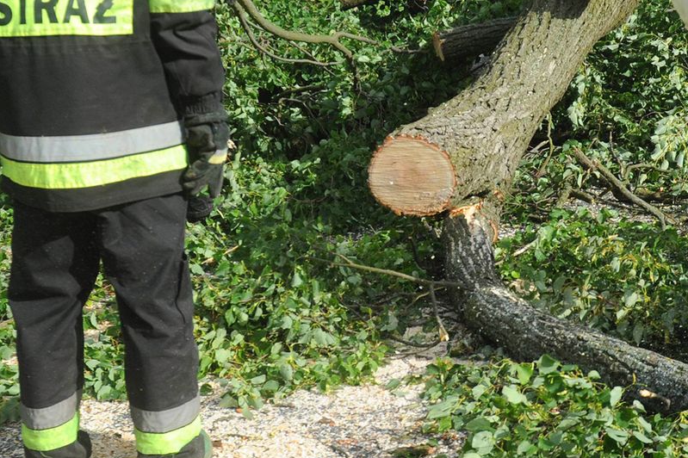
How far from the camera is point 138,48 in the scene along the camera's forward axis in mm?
2465

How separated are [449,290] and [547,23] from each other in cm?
167

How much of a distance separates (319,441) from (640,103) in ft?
10.2

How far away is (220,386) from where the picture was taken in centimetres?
355

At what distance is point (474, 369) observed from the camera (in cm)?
349

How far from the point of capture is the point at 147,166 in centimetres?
251

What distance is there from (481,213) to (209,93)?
79.1 inches

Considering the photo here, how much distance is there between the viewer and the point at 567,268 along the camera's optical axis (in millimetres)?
4197

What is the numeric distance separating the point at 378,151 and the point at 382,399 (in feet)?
3.71

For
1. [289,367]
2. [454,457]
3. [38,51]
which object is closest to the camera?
[38,51]

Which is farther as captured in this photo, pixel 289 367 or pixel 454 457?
pixel 289 367

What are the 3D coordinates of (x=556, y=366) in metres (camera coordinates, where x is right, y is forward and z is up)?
(0.62, 2.88, -0.40)

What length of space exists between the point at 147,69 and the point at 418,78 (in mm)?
3243

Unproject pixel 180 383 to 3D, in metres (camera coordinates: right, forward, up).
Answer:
(-0.45, 2.70, -0.42)

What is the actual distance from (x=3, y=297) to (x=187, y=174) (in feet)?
6.37

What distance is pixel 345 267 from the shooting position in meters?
4.12

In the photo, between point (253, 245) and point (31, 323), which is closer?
point (31, 323)

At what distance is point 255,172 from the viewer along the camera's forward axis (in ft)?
17.5

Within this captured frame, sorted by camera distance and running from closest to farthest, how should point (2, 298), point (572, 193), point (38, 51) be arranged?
point (38, 51)
point (2, 298)
point (572, 193)

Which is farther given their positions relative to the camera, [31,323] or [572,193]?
[572,193]

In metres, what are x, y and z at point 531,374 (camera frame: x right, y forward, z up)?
(0.58, 3.02, -0.44)

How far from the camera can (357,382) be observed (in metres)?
3.56

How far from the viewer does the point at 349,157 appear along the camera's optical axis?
5.05 meters
